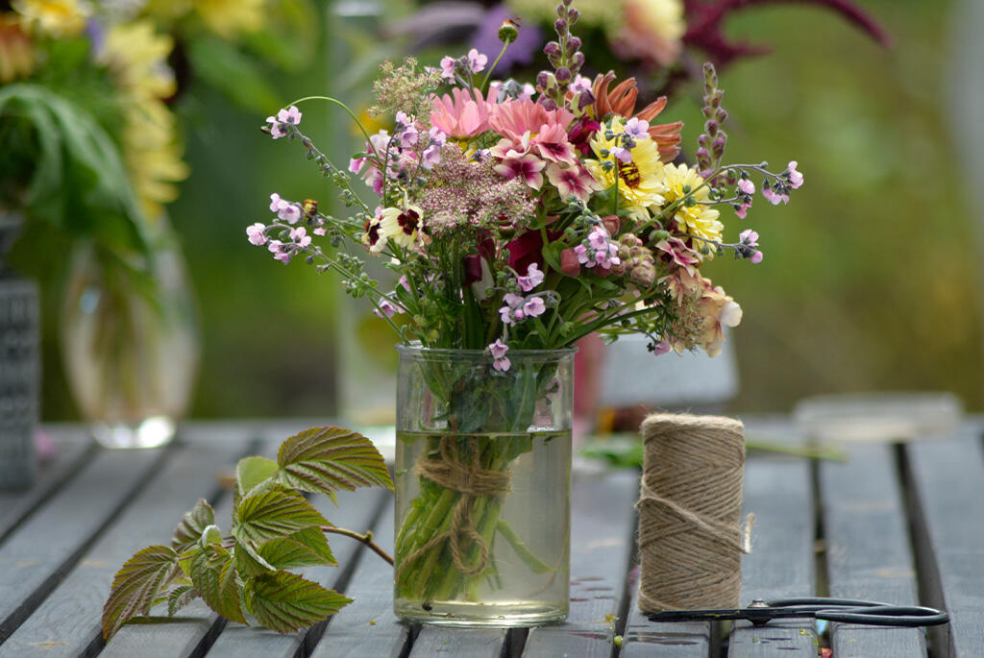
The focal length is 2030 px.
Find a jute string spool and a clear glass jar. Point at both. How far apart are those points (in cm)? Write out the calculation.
Jute string spool: at (691, 512), depth: about 119.0 cm
Clear glass jar: at (482, 487), depth: about 114.5 cm
Offset across the image: about 12.3 cm
Depth offset = 119.0 - 114.5 = 4.5 cm
Distance = sqrt(offset across the image^2 + depth offset^2) = sqrt(12.3^2 + 4.5^2) = 13.1 cm
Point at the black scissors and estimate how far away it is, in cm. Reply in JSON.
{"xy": [816, 612], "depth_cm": 118.2}
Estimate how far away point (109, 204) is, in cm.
156.8
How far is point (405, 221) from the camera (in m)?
1.111
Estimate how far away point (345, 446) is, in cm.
119.4
